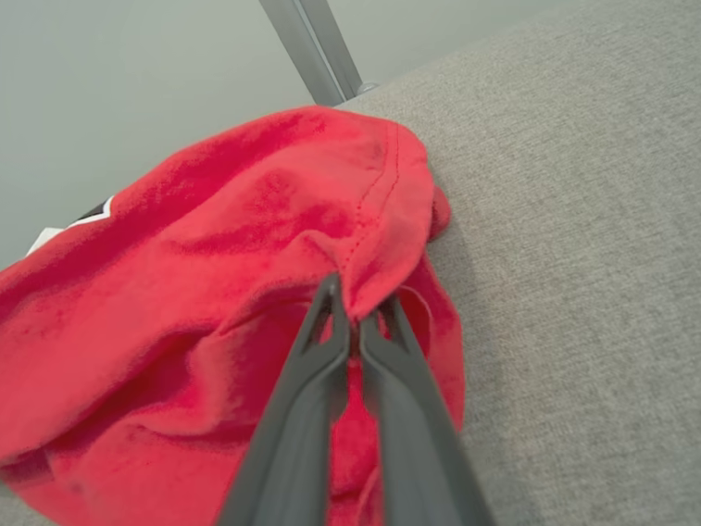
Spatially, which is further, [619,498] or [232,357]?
[232,357]

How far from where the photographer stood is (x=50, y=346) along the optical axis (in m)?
0.176

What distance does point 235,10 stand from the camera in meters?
0.509

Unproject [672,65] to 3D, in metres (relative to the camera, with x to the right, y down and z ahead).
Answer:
(0.140, -0.086, 0.194)

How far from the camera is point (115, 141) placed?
613 mm

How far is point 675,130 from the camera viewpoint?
0.557 feet

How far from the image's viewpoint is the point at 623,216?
15.4 centimetres

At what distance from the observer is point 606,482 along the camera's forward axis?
11.0cm

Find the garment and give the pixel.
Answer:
[191,361]

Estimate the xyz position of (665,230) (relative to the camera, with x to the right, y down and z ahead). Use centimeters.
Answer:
(9.9, -1.0, 14.5)

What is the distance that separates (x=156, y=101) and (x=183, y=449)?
1.801ft

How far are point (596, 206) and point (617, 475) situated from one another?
90 mm

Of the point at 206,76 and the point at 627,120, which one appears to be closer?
the point at 627,120

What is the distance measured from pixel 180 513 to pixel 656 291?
154 mm

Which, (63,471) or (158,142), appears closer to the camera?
(63,471)

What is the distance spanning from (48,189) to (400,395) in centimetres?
76.0

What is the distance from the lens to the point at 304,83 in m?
0.568

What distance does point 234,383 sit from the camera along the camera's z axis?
133 millimetres
